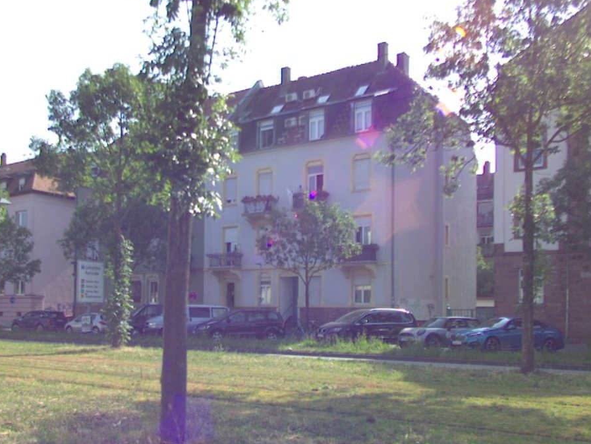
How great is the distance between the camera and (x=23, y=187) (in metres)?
59.1

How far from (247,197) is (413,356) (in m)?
23.1

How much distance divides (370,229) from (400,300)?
4506mm

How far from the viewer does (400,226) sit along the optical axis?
39.3 meters

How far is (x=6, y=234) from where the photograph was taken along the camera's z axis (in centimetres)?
4502

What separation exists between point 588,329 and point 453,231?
13.9 metres

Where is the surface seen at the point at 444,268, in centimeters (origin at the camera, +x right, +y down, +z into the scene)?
(951, 301, 4398)

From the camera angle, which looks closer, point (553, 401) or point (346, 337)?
point (553, 401)

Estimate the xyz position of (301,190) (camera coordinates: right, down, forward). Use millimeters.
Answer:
(291, -1927, 42517)

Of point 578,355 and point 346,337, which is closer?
point 578,355

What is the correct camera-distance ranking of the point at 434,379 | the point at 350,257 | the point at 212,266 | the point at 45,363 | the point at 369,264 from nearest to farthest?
the point at 434,379, the point at 45,363, the point at 350,257, the point at 369,264, the point at 212,266

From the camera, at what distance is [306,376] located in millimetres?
13622

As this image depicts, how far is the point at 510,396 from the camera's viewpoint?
35.5 ft

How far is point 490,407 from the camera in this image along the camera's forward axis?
9.60 metres

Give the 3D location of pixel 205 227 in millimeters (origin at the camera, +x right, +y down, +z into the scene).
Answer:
(-6488, 407, 46700)

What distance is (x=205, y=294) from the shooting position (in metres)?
46.0

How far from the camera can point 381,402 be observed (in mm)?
9787

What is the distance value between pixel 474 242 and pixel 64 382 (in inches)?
1642

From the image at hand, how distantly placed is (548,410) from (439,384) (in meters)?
3.47

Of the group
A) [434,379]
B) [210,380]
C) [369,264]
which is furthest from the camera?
[369,264]

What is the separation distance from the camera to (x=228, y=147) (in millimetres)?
5665

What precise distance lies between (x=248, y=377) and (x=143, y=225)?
24.8m

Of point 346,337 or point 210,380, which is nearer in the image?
point 210,380
